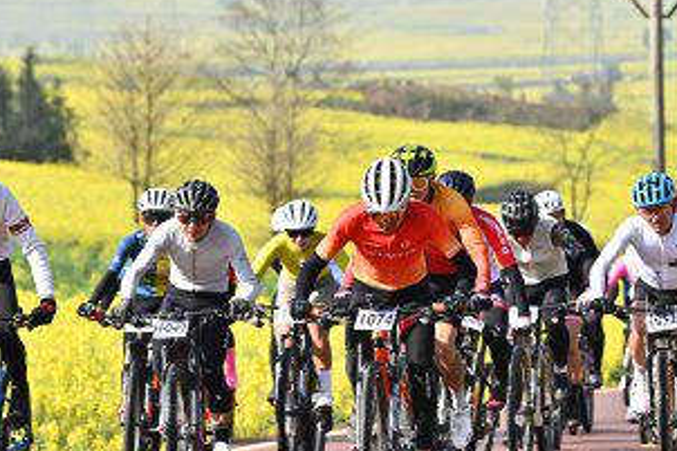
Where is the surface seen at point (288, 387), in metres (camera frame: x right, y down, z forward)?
(-0.34, 1.10, 16.40)

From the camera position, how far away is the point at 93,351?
1072 inches

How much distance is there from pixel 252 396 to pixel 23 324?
32.5 ft

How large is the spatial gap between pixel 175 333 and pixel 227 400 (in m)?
0.84

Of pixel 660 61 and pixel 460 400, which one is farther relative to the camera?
pixel 660 61

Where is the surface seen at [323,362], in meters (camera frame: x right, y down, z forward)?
(-0.10, 0.96, 16.86)

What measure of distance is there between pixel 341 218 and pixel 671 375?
10.1ft

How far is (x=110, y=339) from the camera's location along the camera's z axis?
1240 inches

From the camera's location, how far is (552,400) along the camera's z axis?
1752cm

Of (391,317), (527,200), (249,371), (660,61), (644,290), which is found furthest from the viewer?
(660,61)

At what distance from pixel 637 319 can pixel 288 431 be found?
255cm

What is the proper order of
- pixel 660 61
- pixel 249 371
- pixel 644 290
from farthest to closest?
pixel 660 61
pixel 249 371
pixel 644 290

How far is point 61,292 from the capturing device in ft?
176

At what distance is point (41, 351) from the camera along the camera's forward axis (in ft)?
91.3

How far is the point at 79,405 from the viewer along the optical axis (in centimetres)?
2217

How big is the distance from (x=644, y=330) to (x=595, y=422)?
25.1ft

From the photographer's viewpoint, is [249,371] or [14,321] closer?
[14,321]

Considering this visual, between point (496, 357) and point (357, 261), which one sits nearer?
point (357, 261)

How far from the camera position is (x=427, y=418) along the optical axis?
12.9 metres

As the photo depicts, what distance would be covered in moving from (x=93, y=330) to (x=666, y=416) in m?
19.4

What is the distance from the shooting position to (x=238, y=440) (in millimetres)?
20226

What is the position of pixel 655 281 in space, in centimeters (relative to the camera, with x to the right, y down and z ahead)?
(199, 35, 1512)

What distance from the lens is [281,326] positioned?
16.7 metres
